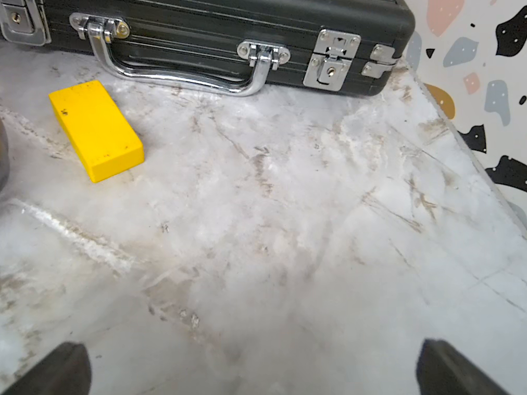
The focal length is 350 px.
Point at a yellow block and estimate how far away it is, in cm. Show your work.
Position in the image: (104, 140)
Endpoints: (71, 141), (121, 113)
Span in pixels = sqrt((121 - 71)^2 + (141 - 113)^2) = 57 px
Real span: about 3.0 cm
Distance = focal length * real span / span in pixels = 350 * 3.0 / 57 = 18.4 cm
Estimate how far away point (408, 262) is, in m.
0.197
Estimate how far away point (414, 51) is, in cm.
41.8
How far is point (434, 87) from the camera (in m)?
0.392
